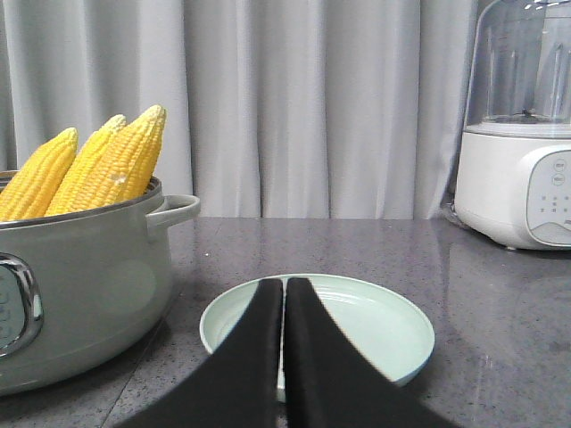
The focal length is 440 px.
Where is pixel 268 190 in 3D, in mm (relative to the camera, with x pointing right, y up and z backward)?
(-34, 19, -840)

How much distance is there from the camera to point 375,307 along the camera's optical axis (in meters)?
0.438

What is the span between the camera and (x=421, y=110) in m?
0.798

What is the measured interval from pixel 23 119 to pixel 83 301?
2.022 ft

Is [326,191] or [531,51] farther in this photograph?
[326,191]

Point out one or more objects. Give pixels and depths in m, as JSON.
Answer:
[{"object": "white blender", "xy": [522, 177], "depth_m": 0.607}]

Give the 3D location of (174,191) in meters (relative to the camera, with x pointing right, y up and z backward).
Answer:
(-0.208, 0.017, -0.828)

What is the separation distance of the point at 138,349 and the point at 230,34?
0.565 meters

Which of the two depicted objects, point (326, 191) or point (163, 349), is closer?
point (163, 349)

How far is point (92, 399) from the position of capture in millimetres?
332

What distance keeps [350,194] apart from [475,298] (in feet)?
1.204

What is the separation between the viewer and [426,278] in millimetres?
561

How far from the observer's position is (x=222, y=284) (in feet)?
1.756

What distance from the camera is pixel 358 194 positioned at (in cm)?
83.9

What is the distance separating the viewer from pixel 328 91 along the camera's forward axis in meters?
0.787

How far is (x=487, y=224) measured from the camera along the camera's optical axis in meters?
0.672

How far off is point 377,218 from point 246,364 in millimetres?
784

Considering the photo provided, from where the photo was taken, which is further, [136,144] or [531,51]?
[531,51]
